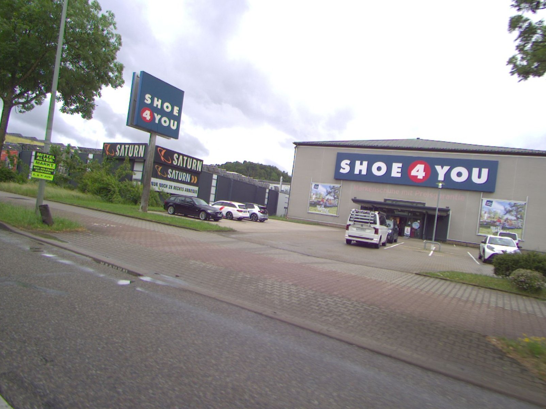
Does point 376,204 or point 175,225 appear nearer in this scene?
point 175,225

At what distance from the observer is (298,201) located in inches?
1777

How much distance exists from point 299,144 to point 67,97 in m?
32.0

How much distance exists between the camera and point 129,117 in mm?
20095

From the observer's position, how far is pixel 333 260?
37.8 feet

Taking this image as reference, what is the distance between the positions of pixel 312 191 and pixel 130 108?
91.1 ft

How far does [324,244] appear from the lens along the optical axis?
16955 mm

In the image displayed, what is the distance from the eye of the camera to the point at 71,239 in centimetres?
1001

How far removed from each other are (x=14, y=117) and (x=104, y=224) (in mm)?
5236

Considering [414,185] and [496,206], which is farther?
[414,185]

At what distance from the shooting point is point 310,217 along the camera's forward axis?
44.1 metres

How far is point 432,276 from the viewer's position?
9.84 m

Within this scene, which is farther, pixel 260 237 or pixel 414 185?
pixel 414 185

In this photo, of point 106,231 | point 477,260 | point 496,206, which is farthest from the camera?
point 496,206

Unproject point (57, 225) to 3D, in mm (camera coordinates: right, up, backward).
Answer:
(-6833, -639, -11229)

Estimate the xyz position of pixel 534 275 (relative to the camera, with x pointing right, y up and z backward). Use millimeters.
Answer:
(7180, -1867, -8723)

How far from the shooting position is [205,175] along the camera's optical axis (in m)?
44.8

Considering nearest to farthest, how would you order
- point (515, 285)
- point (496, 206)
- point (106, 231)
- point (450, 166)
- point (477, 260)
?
point (515, 285) < point (106, 231) < point (477, 260) < point (496, 206) < point (450, 166)

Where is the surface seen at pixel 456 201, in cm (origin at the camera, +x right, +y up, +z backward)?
(2039, 34, -3611)

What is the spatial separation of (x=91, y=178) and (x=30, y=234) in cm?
2266

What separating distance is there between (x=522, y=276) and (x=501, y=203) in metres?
30.5

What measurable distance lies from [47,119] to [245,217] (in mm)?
17487

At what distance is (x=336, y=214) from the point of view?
139 ft
